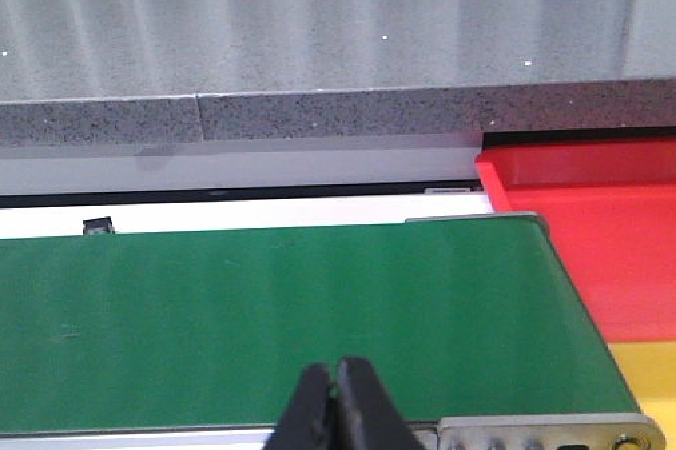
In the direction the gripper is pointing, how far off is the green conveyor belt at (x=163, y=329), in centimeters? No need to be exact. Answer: 17 cm
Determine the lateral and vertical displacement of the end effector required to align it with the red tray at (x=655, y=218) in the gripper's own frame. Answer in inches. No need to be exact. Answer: right 9 in; down 4 in
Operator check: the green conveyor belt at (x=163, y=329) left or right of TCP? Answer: left
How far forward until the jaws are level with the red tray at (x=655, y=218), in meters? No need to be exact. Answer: 0.37 m
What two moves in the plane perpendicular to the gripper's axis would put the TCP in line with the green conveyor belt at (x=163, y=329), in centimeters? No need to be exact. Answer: left 8 cm; down 7 cm
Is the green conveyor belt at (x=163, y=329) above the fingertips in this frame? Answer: yes
